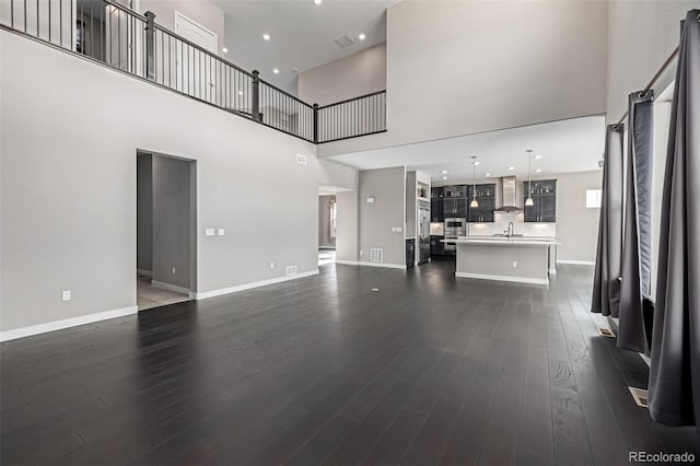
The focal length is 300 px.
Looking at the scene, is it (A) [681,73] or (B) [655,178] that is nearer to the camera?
(A) [681,73]

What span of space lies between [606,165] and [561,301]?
8.07 ft

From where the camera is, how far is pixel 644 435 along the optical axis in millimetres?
1769

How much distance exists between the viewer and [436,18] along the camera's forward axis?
5.73 metres

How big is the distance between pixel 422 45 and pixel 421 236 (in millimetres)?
5440

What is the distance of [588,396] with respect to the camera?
219 centimetres

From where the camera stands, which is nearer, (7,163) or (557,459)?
(557,459)

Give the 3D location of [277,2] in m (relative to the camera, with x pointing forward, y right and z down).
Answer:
(6.20, -1.51, -4.78)

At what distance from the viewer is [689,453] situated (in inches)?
63.5

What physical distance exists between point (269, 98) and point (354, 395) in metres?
9.83

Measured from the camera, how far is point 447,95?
18.3 feet

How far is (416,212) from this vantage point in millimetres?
9180

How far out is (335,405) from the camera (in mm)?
2080

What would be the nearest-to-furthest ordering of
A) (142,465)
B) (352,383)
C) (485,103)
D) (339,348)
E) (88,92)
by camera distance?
(142,465)
(352,383)
(339,348)
(88,92)
(485,103)

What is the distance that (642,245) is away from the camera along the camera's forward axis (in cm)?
271

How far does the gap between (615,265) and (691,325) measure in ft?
7.28

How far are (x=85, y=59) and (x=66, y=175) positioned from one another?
4.96ft

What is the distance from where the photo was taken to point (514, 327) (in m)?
3.69

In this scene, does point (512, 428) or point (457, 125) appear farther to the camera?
point (457, 125)

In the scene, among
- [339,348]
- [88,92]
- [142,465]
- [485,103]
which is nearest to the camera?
[142,465]

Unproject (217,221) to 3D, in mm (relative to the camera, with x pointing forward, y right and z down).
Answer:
(5348, -2381, -206)

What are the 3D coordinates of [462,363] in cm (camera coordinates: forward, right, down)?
(272, 102, 119)

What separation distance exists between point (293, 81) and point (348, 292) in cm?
784
